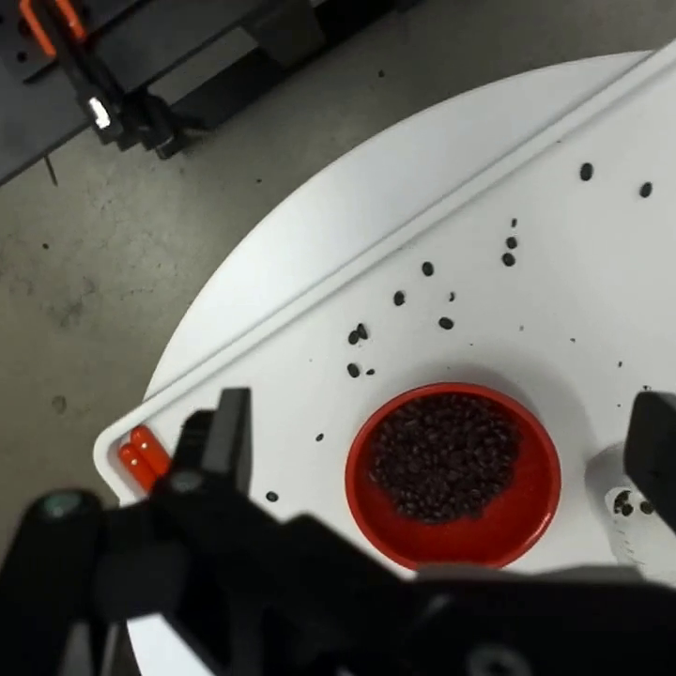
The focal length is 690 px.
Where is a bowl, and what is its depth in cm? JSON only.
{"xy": [504, 530], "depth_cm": 56.8}
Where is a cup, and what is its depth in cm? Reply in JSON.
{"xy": [646, 553], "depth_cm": 59.4}
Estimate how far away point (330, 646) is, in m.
0.082
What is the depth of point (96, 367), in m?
1.489
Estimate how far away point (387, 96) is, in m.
1.289
